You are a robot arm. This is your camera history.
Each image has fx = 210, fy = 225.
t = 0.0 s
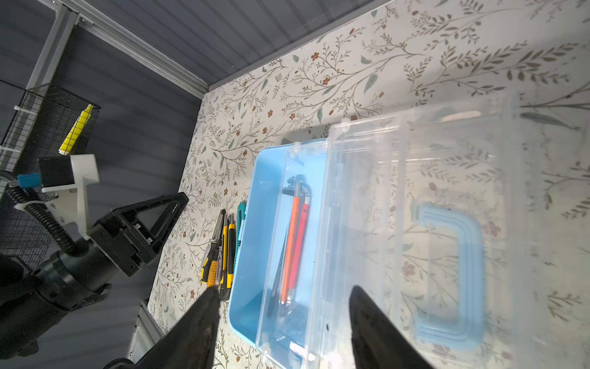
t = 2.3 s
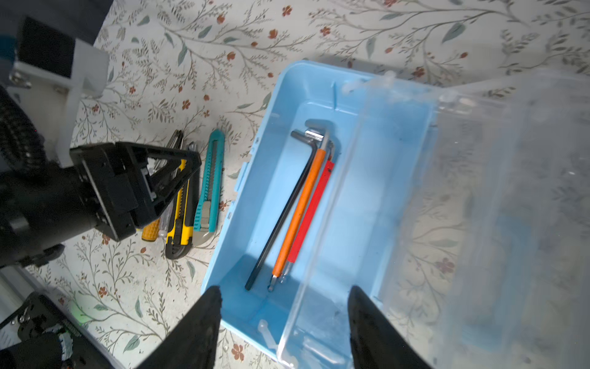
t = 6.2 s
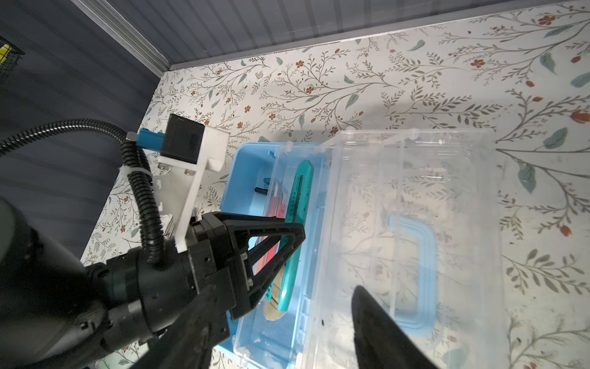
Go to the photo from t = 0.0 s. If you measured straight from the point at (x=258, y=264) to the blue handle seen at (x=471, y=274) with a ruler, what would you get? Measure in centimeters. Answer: 28.3 cm
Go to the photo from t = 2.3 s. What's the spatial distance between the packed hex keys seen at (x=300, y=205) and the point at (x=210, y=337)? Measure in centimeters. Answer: 18.4 cm
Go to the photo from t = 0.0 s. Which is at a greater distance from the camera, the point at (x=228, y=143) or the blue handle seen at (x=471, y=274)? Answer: the point at (x=228, y=143)
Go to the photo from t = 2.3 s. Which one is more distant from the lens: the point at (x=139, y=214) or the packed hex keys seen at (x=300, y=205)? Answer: the packed hex keys seen at (x=300, y=205)
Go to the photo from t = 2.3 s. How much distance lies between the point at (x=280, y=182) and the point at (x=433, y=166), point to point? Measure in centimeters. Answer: 18.4 cm
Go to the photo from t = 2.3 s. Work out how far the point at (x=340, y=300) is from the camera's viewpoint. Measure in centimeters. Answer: 24.3 cm
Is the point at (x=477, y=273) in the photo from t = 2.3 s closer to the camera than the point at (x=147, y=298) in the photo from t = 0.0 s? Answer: yes
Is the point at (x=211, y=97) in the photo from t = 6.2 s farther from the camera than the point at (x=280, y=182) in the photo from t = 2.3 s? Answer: yes
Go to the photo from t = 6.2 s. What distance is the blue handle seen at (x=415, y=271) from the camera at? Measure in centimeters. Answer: 25.9 cm
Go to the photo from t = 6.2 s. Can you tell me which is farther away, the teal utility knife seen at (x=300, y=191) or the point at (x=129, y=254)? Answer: the teal utility knife seen at (x=300, y=191)
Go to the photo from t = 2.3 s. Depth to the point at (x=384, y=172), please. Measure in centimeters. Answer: 25.0 cm
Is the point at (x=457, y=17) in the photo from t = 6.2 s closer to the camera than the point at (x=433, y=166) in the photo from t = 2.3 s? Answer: no
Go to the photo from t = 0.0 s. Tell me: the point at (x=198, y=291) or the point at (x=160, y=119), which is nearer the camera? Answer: the point at (x=198, y=291)
